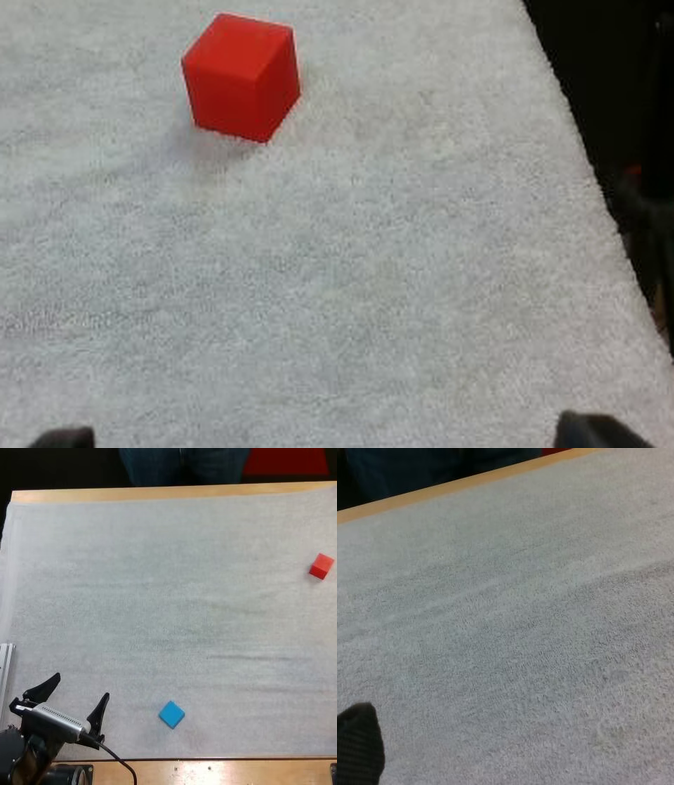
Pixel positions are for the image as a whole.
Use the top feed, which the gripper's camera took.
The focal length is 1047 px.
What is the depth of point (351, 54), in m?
0.533
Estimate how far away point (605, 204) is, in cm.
44.8
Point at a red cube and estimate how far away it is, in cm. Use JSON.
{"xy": [240, 75], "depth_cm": 47.2}
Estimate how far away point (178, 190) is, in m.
0.481
